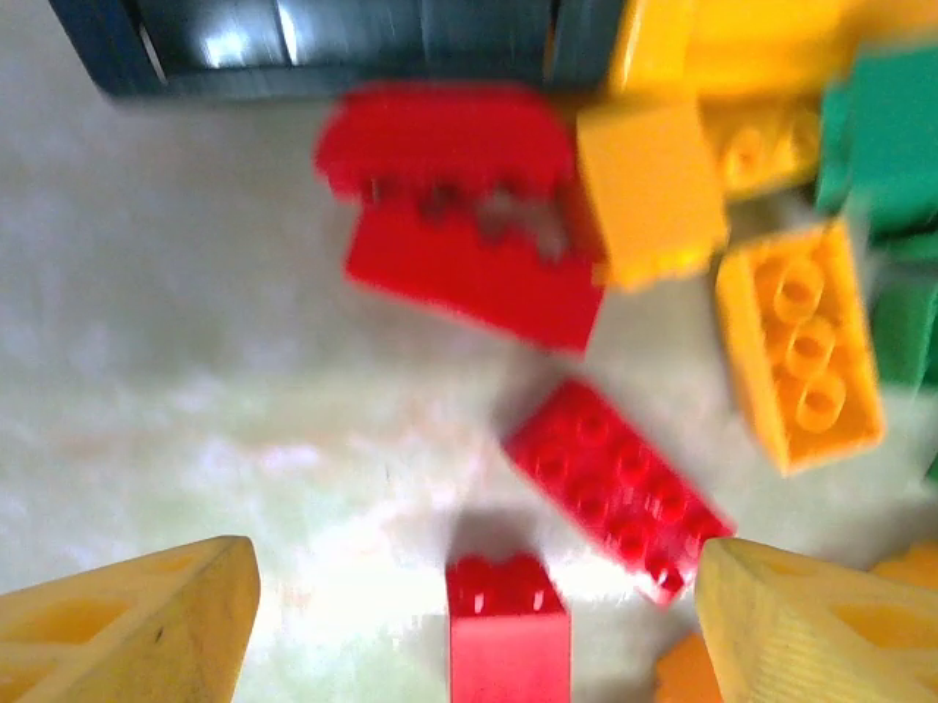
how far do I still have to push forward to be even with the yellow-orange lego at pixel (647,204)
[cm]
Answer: Something like 7.6 cm.
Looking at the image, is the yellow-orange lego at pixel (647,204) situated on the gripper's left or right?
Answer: The answer is right.
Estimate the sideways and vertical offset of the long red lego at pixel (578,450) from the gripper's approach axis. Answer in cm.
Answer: To line the gripper up with the long red lego at pixel (578,450) in its own frame, it should move 2.8 cm to the right and 2.8 cm down.
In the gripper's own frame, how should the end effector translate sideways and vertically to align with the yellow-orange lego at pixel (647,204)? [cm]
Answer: Shift 4.2 cm to the right and 3.4 cm up.
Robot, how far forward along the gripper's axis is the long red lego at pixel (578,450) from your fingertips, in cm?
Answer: Roughly 5.6 cm ahead of the tips.
